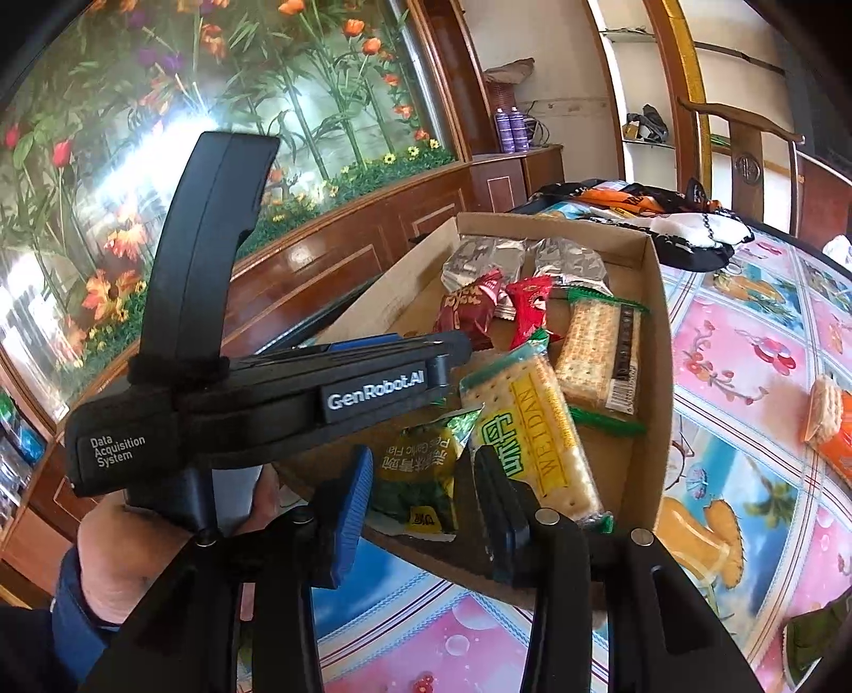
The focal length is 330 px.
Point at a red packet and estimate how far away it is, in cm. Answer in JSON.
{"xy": [466, 309], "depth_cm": 20.1}
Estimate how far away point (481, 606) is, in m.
0.11
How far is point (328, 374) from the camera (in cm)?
7.9
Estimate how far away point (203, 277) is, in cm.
6.9
